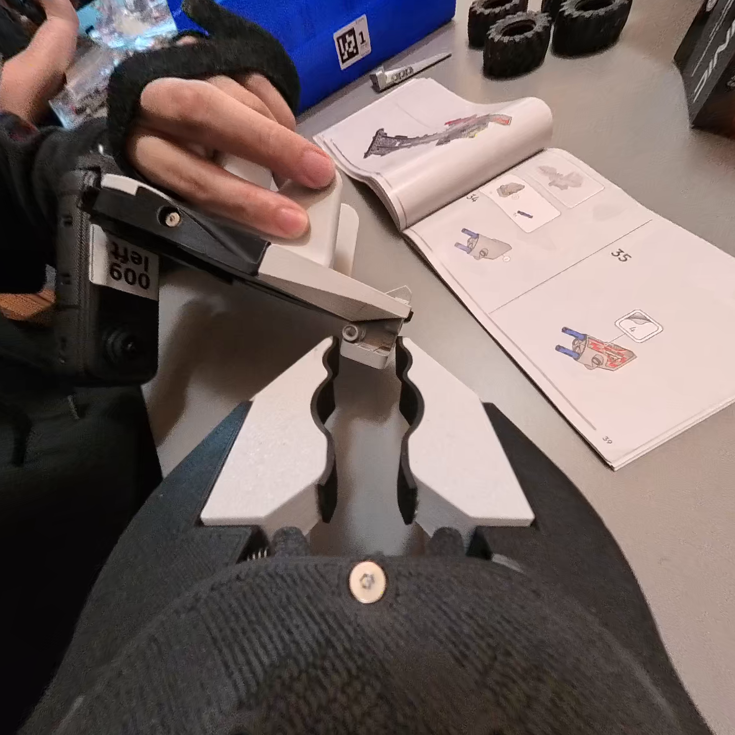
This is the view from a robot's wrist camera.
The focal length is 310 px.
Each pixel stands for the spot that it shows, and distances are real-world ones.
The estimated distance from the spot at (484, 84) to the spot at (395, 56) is 139mm.
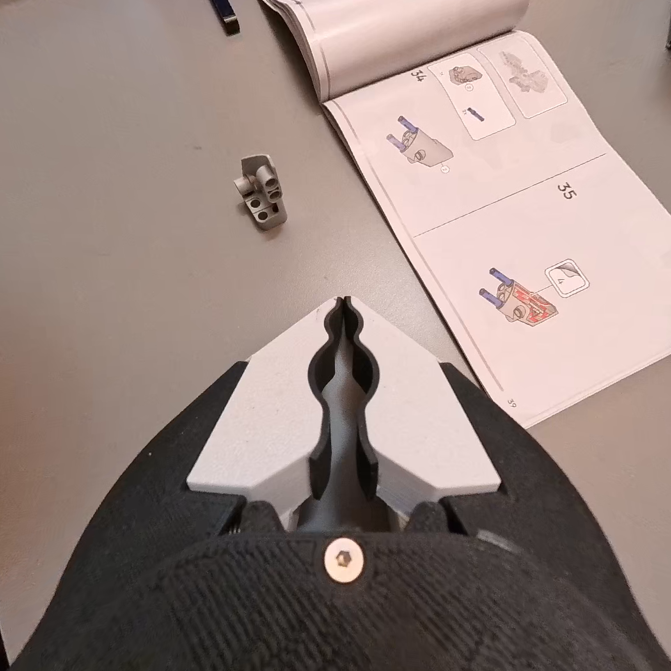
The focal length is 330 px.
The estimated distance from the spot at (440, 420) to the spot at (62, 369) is 166mm.
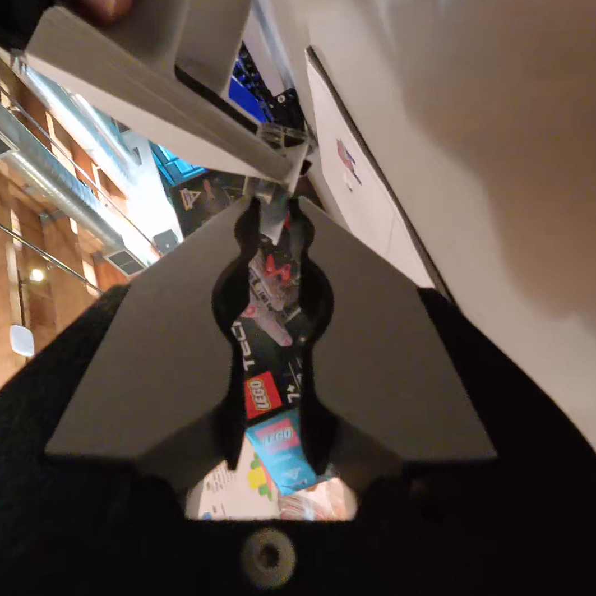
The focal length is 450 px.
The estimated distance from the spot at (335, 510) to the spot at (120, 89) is 434mm.
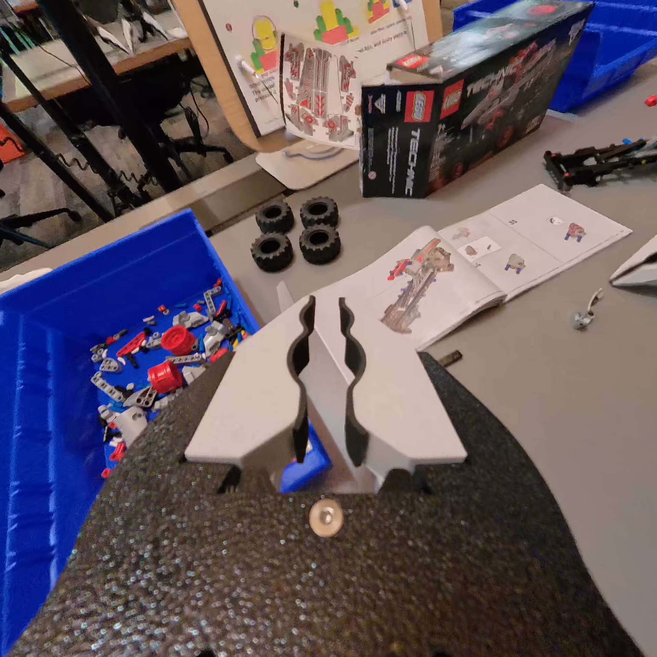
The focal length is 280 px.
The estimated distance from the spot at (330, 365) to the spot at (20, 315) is 324mm.
